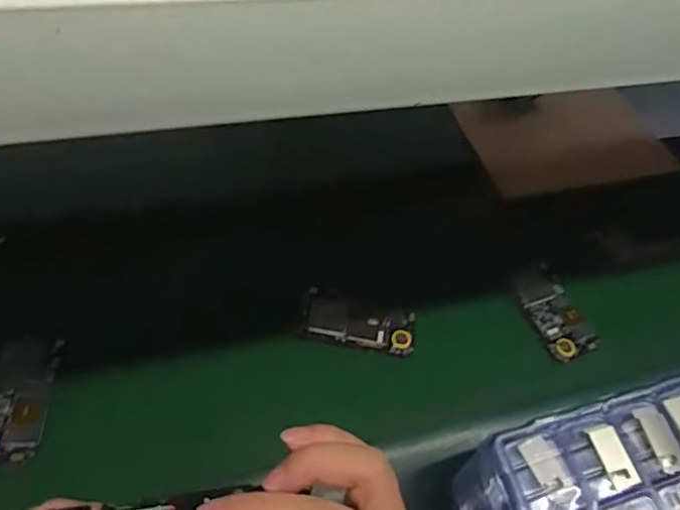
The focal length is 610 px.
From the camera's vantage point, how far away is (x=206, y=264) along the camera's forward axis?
69.3 centimetres

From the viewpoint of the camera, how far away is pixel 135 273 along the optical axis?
684 millimetres

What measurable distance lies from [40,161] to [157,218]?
14.0cm

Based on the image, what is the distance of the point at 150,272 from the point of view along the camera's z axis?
687 mm

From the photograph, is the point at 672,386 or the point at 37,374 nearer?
the point at 672,386

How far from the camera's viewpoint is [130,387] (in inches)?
26.27

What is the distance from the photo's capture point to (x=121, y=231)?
68.6 cm

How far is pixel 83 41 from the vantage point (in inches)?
7.36

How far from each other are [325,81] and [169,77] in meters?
0.055

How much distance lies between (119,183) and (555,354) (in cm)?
52.4

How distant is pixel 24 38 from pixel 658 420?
48.3 cm

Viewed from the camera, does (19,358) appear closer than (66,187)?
Yes

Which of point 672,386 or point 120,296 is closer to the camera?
point 672,386

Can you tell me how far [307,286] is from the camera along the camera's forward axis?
0.691m

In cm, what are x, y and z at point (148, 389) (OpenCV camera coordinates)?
(-20.8, 14.6, 66.9)

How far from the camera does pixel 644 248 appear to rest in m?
0.775

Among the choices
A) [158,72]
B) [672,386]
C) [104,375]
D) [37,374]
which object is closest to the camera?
[158,72]

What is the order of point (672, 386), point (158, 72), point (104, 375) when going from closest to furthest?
point (158, 72)
point (672, 386)
point (104, 375)

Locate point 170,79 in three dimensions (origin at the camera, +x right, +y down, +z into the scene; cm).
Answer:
(-5.6, -5.9, 20.4)

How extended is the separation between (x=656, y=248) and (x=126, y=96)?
744mm

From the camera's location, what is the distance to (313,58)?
0.216m

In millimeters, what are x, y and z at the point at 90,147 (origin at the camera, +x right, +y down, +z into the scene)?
(-277, -119, 685)

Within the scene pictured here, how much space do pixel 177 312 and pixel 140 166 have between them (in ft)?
0.554
